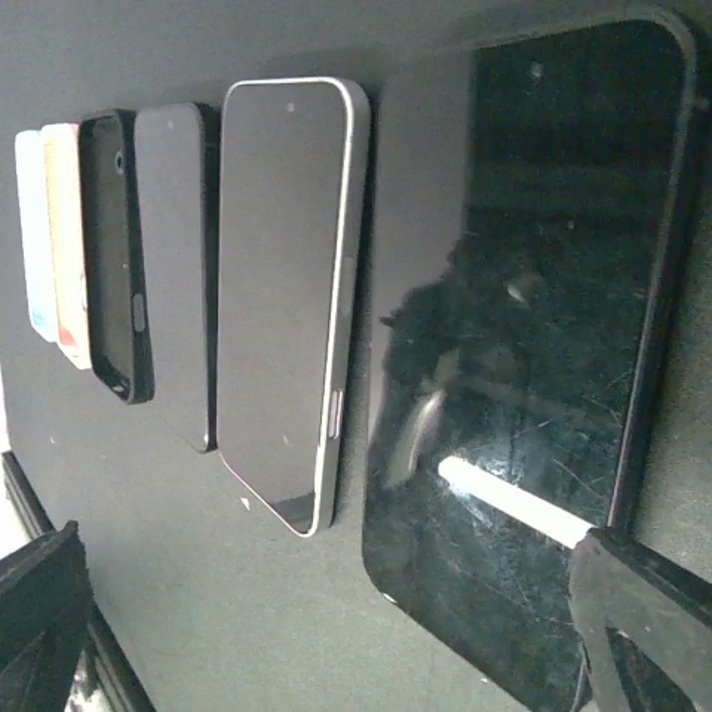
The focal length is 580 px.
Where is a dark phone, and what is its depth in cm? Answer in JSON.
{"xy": [175, 149], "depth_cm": 23.6}
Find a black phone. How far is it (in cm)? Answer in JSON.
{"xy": [537, 169], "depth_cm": 12.0}
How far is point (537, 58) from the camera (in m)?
0.116
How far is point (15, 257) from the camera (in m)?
0.567
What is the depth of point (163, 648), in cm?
37.3
